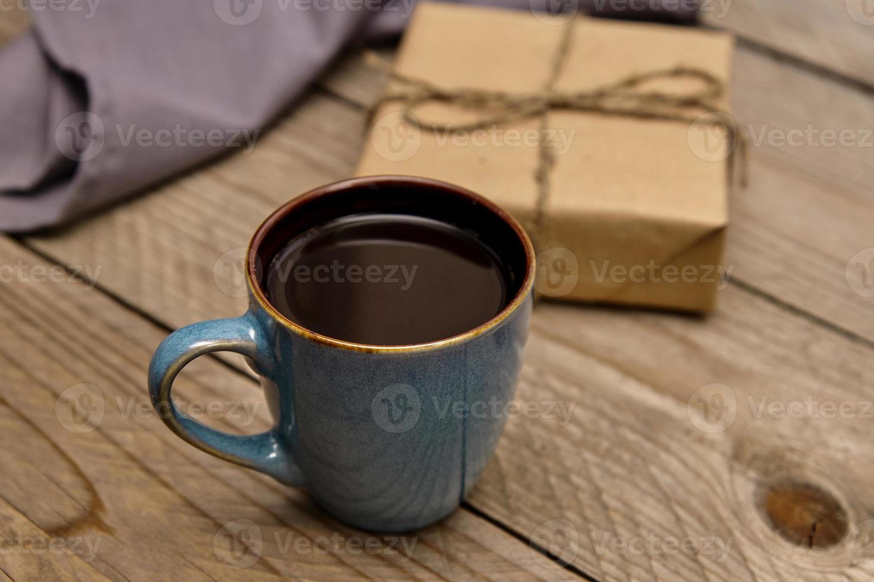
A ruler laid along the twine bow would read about 14.7 cm.
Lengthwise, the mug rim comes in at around 8.5 cm.
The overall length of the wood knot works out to 3.0 cm.
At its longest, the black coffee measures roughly 7.5 cm.
